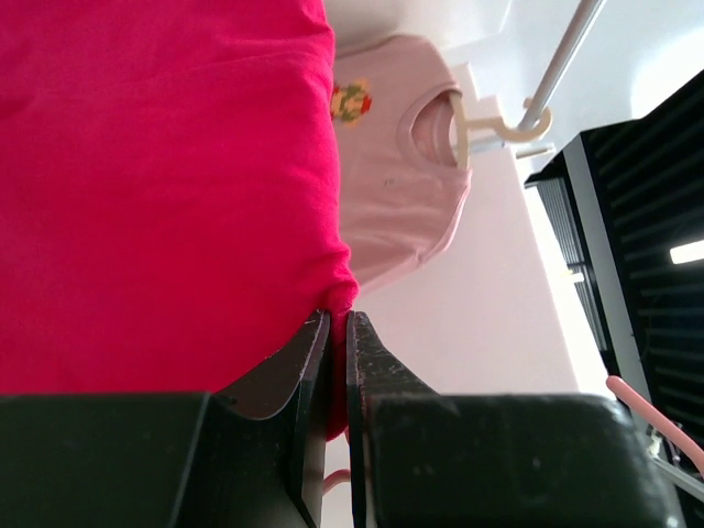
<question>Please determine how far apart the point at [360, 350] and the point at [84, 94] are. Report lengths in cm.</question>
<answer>They're about 18.6cm apart.</answer>
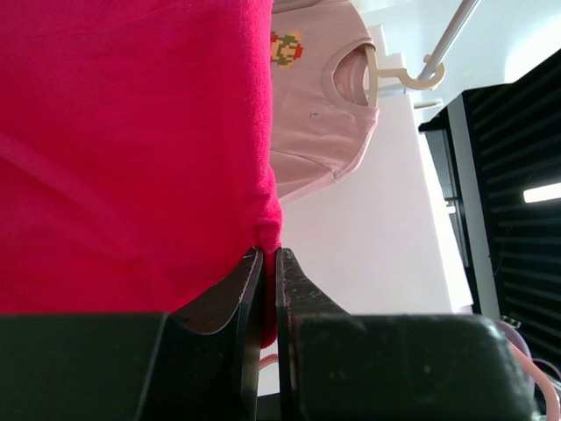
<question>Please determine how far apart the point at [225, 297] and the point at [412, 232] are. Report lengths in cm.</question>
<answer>They're about 75.9cm apart.</answer>
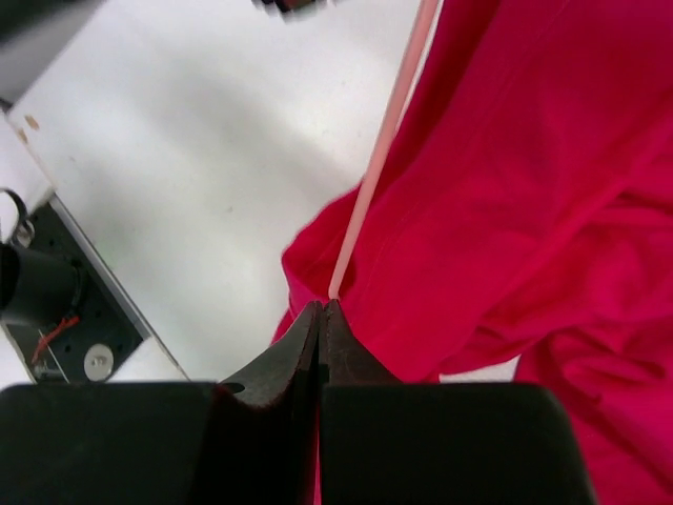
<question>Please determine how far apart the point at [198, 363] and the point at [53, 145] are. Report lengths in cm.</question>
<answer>They're about 30.7cm apart.</answer>
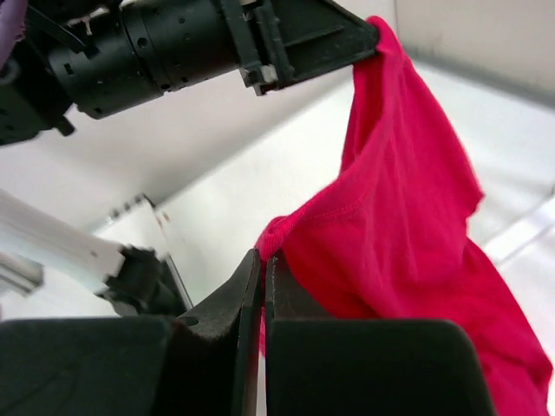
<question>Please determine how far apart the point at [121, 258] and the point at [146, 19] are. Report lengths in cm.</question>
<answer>They're about 36.1cm apart.</answer>
